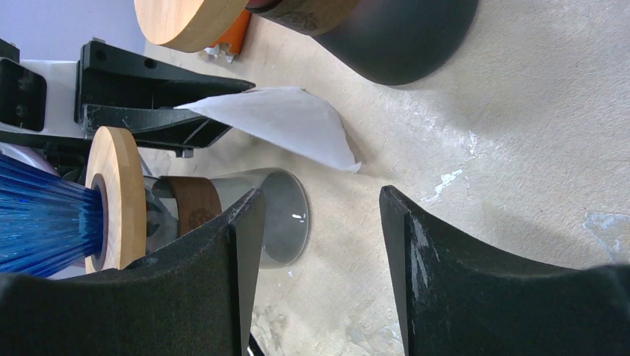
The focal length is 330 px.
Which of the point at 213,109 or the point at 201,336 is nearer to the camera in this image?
the point at 201,336

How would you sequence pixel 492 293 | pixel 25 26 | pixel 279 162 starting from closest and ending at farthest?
pixel 492 293 < pixel 279 162 < pixel 25 26

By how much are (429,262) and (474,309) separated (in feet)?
0.10

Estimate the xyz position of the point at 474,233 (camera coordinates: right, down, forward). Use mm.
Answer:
(86, 30, 172)

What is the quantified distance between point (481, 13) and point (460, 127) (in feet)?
0.20

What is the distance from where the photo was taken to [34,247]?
16.2cm

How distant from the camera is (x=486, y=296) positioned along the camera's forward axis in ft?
0.21

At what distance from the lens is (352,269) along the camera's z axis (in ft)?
0.77

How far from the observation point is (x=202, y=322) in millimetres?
92

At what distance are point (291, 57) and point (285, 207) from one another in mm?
137

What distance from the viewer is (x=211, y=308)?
0.10 m

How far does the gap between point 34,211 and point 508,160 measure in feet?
0.79

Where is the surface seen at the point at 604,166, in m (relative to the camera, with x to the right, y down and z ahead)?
(0.122, -0.005, 0.134)

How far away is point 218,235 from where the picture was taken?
4.30 inches

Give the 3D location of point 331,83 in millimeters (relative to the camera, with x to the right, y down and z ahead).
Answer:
(13, -75, 257)

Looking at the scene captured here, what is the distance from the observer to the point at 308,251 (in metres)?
0.27

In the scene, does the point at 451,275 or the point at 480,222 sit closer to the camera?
the point at 451,275

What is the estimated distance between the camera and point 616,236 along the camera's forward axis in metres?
0.13

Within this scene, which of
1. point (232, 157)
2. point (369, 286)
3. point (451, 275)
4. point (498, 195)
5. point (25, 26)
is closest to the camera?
point (451, 275)

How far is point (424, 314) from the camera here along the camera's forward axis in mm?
107

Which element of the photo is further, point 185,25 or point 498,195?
point 498,195

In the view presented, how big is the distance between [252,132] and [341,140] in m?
0.06

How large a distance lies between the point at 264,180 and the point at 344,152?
0.347 feet
